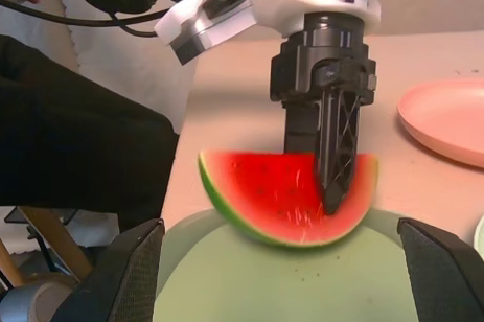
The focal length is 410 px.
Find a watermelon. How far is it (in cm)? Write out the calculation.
Location: (266, 192)
Opposite edges: (285, 244), (288, 153)
Size in the image = √((288 - 285)² + (244 - 153)²) = 91 px
True size ≈ 6.1 cm
Depth = focal length · true size / size in the image = 410 · 6.1 / 91 = 27.5 cm
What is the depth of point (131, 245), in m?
0.106
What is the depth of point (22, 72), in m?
0.570
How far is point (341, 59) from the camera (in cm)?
25.9
